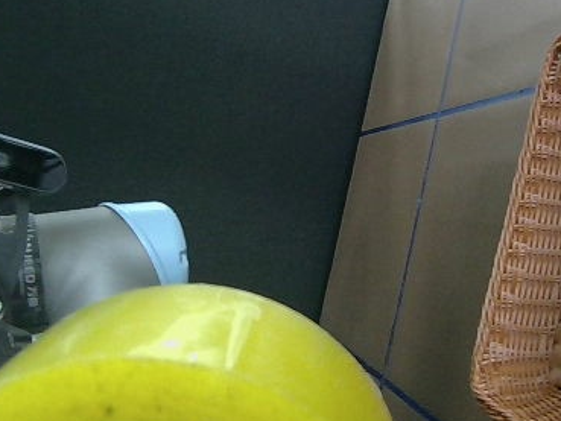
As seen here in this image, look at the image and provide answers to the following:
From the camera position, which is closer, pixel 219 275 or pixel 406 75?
pixel 406 75

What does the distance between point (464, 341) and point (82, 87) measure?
0.86 m

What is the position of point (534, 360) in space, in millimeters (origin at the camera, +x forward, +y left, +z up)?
(627, -228, -135)

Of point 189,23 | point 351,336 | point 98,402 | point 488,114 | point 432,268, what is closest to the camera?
point 98,402

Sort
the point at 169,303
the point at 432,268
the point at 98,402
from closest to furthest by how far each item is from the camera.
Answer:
the point at 98,402, the point at 169,303, the point at 432,268

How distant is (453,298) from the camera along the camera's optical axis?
0.86 metres

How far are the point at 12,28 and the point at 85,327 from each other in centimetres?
130.9

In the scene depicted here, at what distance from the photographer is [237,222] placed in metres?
1.38

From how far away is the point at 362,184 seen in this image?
4.363 ft

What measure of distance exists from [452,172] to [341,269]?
1.483ft

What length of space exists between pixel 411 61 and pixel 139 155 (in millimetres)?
538

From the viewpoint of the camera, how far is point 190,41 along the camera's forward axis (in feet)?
4.45

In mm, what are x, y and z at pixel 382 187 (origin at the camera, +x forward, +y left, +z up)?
(1206, -176, 39)

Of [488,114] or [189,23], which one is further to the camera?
[189,23]

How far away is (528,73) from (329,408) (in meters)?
0.76

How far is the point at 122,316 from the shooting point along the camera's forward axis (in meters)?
0.13

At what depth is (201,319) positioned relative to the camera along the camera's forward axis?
0.423 feet

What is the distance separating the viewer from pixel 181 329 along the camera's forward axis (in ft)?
0.41

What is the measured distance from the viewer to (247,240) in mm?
1383

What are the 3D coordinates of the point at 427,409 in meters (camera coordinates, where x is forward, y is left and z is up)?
(0.861, -0.180, -0.242)

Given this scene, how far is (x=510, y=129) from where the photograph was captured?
80.5 cm

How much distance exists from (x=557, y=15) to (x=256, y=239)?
0.77 metres

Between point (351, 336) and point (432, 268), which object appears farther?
point (351, 336)
